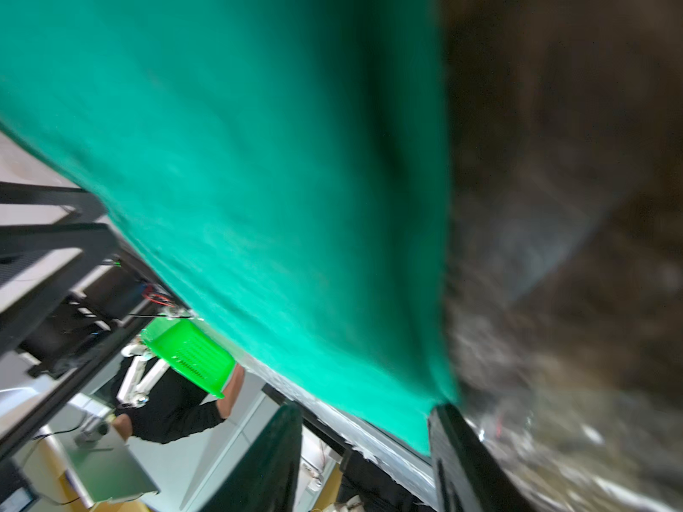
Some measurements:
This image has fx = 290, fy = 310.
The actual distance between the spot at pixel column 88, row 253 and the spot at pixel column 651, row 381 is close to 22.3 cm.
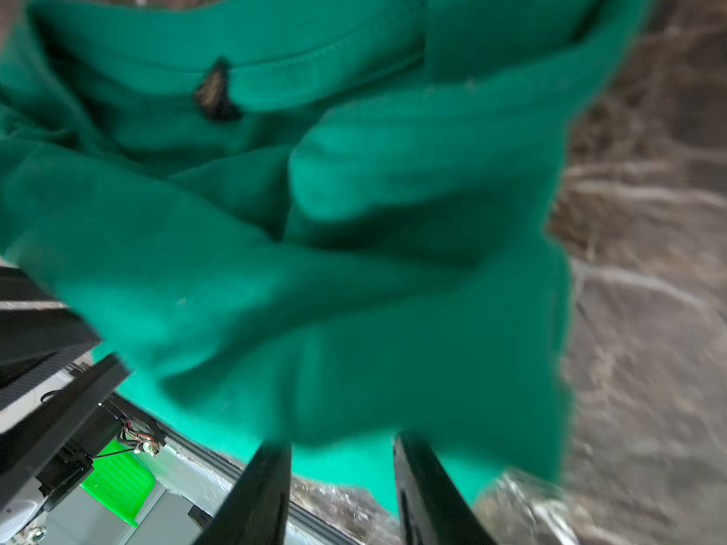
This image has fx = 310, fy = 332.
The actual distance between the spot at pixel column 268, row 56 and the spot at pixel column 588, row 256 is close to 9.9 cm.
